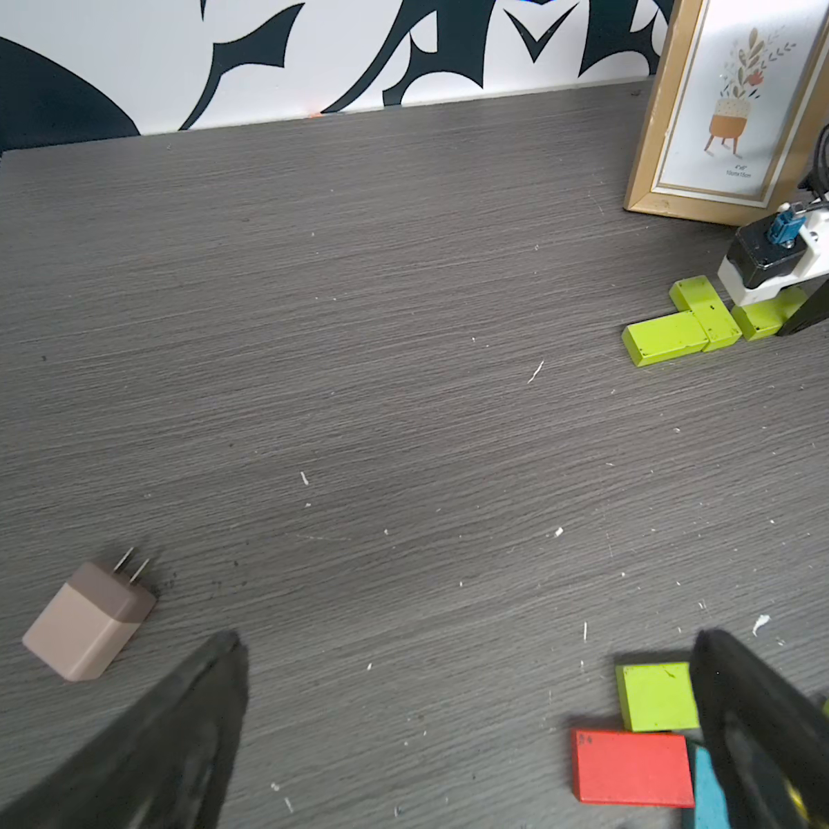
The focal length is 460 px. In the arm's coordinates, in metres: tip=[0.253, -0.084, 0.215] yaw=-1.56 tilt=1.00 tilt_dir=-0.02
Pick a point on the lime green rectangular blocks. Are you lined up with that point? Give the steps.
Lime green rectangular blocks: at (706, 316)
Spot straight below the gripper: (447, 678)
Offset right in the image ≈ 0.205 m
Offset up in the image ≈ 0.236 m
Image right, in the arm's axes = (cos(yaw), sin(yaw)) = (cos(-1.56), sin(-1.56)) = (0.011, -1.000)
Image up, in the arm's axes = (-sin(yaw), cos(yaw)) = (1.000, 0.011)
Move = offset right × image right + offset up × image up = 0.205 × (0.011, -1.000) + 0.236 × (1.000, 0.011) = (0.238, -0.202) m
New position = tip + move = (0.253, -0.084) + (0.238, -0.202) = (0.491, -0.286) m
Distance to move = √(0.238² + (-0.202)²) = 0.312 m
Lined up (within 0.02 m)? 0.312 ≥ 0.02, so no
